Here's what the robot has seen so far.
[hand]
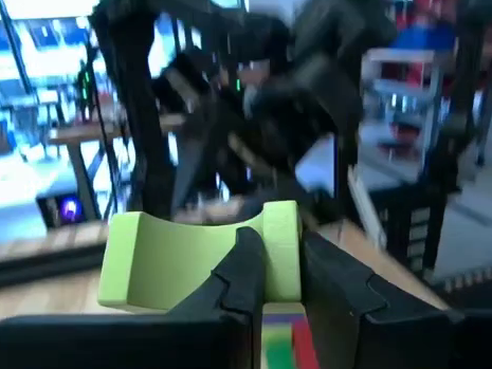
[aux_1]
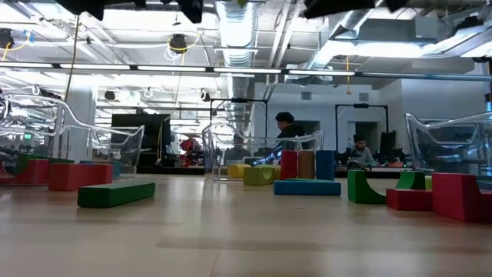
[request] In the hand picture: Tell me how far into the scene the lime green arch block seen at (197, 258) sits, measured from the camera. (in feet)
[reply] In camera coordinates, the lime green arch block seen at (197, 258) has a depth of 0.4 feet.
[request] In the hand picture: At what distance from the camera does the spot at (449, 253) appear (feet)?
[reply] The distance from the camera to the spot at (449, 253) is 6.0 feet.
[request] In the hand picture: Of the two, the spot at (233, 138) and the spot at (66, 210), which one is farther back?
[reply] Comparing how far the spot at (233, 138) and the spot at (66, 210) are from the camera, the farther is the spot at (66, 210).
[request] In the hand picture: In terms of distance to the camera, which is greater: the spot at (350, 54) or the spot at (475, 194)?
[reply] In terms of distance to the camera, between the spot at (350, 54) and the spot at (475, 194) the larger belongs to the spot at (475, 194).
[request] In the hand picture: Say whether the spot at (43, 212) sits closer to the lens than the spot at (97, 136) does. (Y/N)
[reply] N
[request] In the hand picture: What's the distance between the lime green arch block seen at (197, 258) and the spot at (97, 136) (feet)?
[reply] The vector from the lime green arch block seen at (197, 258) to the spot at (97, 136) has a length of 5.7 feet.
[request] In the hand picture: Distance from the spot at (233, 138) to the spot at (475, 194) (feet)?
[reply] The vector from the spot at (475, 194) to the spot at (233, 138) has a length of 8.9 feet.
